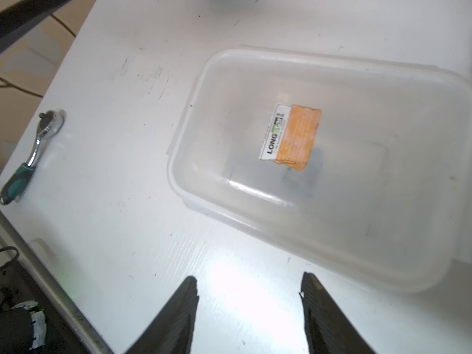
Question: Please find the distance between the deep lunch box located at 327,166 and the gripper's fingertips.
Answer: 0.138 m

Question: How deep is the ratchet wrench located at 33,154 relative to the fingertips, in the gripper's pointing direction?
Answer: 0.244 m

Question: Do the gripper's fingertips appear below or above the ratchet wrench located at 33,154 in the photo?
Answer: below

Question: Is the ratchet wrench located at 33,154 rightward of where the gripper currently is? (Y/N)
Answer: N

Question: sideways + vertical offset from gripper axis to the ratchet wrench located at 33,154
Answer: left: 0.356 m, down: 0.032 m

